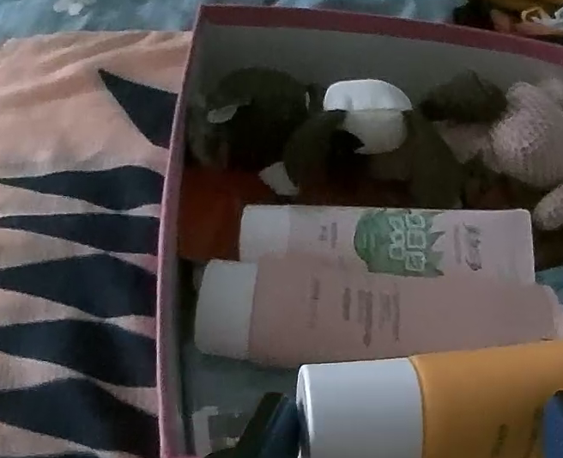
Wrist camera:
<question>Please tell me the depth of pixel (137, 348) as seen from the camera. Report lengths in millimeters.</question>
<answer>It's roughly 269 millimeters from the lens.</answer>
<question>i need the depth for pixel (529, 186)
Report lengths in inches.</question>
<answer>Close to 10.7 inches.</answer>
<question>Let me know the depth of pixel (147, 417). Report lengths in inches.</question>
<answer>It's roughly 9.9 inches from the lens.</answer>
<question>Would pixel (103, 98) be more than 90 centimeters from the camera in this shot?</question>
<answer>no</answer>
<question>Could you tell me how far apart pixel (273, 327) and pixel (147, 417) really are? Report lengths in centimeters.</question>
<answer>My estimate is 9.5 centimeters.</answer>
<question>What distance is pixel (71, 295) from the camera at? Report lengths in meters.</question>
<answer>Looks like 0.286 meters.</answer>
